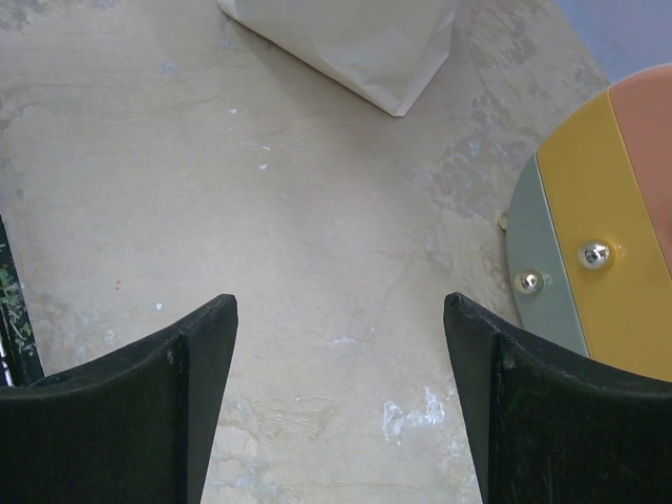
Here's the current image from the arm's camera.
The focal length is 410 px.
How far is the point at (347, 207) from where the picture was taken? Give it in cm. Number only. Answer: 41.6
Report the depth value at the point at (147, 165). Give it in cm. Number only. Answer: 39.4
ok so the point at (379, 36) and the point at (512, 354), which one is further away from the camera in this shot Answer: point at (379, 36)
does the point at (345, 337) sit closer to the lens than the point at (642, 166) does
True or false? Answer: false
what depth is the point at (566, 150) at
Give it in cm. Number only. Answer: 31.9
